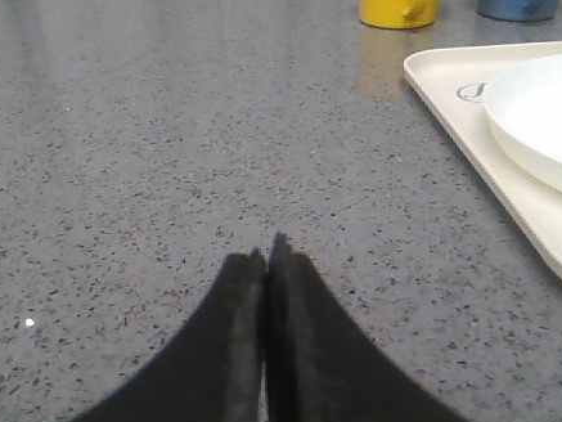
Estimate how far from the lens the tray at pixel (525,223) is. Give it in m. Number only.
0.254
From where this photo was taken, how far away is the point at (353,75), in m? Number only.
0.440
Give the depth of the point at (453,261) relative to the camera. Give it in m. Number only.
0.252
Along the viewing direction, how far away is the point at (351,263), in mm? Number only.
253
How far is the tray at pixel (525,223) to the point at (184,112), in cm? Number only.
21.7
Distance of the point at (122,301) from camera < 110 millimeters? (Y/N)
N
